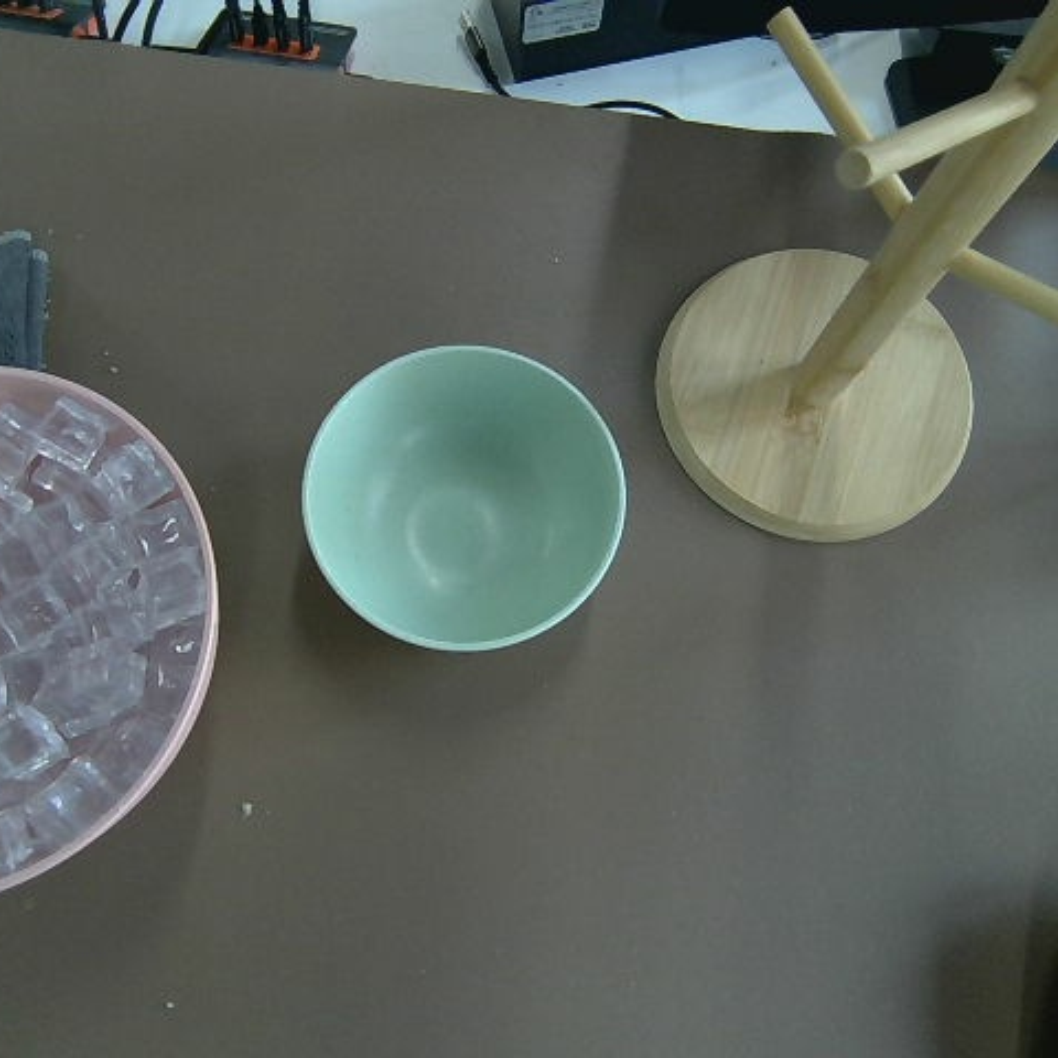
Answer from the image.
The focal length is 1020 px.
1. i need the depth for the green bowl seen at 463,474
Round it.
about 47 centimetres
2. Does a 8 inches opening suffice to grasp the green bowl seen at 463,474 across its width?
yes
